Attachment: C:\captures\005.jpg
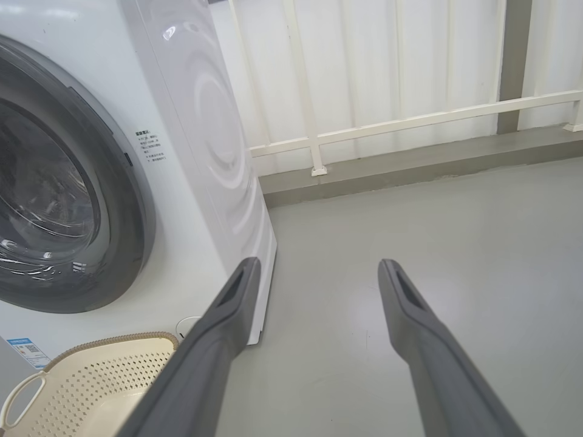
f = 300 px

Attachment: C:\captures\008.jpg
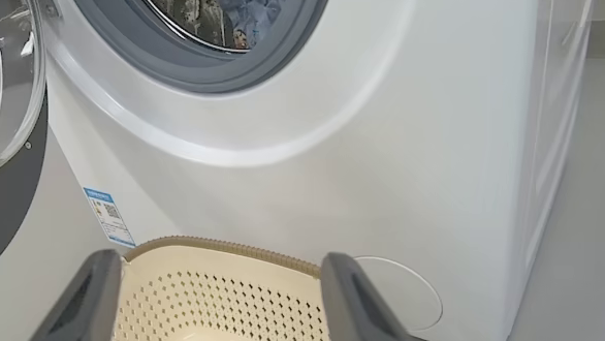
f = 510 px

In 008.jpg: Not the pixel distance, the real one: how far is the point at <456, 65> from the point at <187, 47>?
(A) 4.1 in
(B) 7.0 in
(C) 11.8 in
(C) 11.8 in
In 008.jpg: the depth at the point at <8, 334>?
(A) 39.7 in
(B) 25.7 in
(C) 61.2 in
(B) 25.7 in
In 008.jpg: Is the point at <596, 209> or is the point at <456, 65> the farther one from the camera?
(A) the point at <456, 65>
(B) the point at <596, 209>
(B) the point at <596, 209>
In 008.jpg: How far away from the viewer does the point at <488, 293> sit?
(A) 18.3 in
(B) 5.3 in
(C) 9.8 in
(A) 18.3 in
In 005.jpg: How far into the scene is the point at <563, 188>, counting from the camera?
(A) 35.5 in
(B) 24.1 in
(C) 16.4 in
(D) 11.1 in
(A) 35.5 in
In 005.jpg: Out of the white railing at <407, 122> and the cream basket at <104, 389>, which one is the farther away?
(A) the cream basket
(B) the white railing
(B) the white railing
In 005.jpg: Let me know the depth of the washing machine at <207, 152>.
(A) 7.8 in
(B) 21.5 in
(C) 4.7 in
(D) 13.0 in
(B) 21.5 in
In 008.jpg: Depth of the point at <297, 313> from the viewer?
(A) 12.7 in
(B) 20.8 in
(B) 20.8 in
